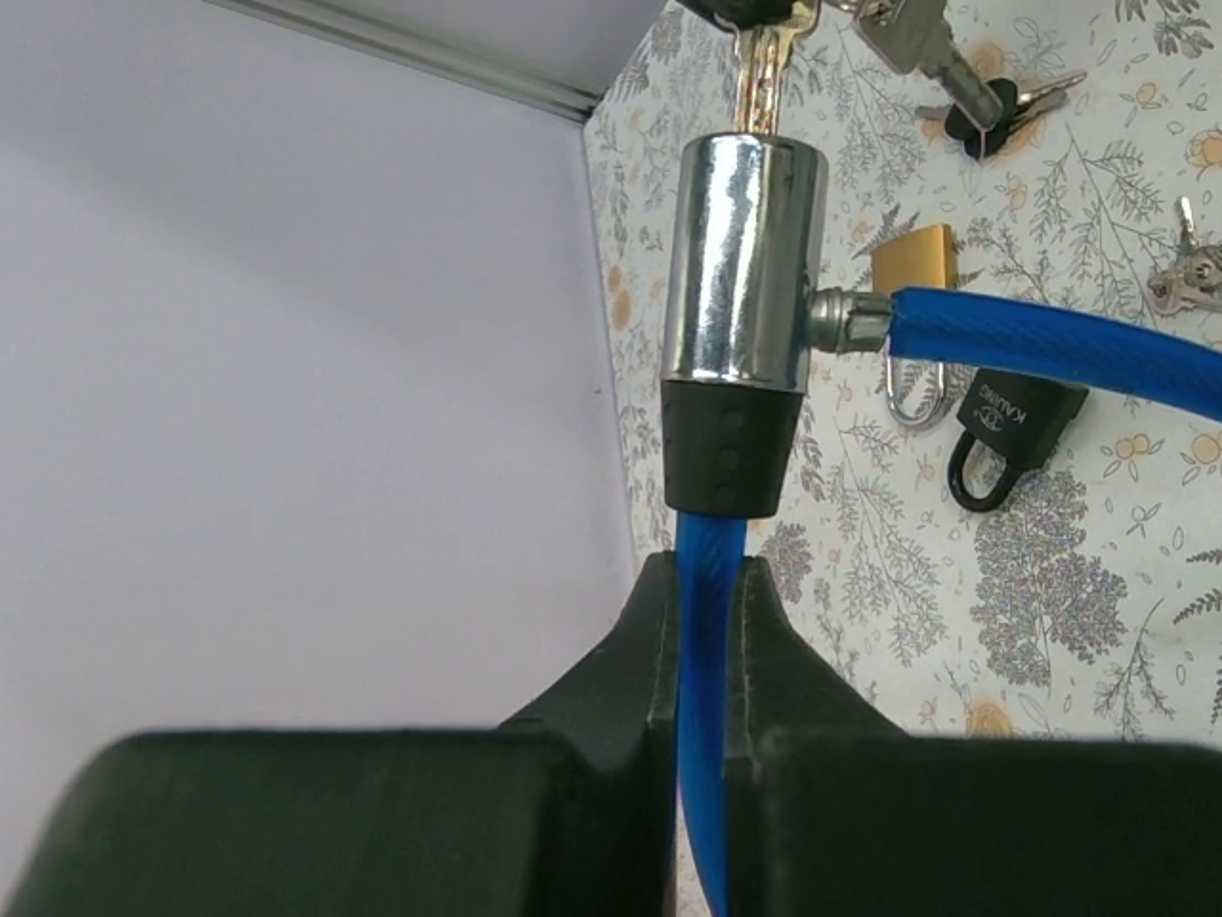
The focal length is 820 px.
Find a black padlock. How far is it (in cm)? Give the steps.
Pixel: (1014, 411)
Edges: (957, 414), (1047, 459)
Span in pixels = √((1047 - 957)² + (459 - 414)²) = 101 px
Physical span ≈ 5.2 cm
Depth = focal length × physical span / span in pixels = 820 × 5.2 / 101 = 42.2 cm
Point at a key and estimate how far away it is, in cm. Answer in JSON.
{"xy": [768, 39], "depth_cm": 13.7}
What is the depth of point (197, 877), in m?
0.030
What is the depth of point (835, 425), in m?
0.553
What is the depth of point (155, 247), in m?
0.646
